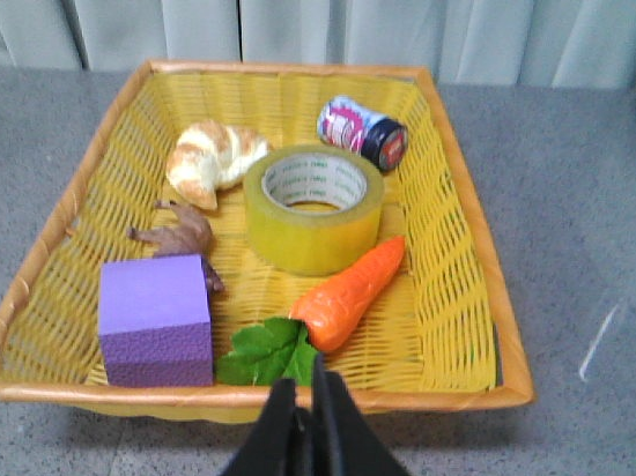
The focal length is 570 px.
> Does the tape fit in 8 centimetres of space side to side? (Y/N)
N.
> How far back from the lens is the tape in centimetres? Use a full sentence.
The image puts the tape at a depth of 41 centimetres.
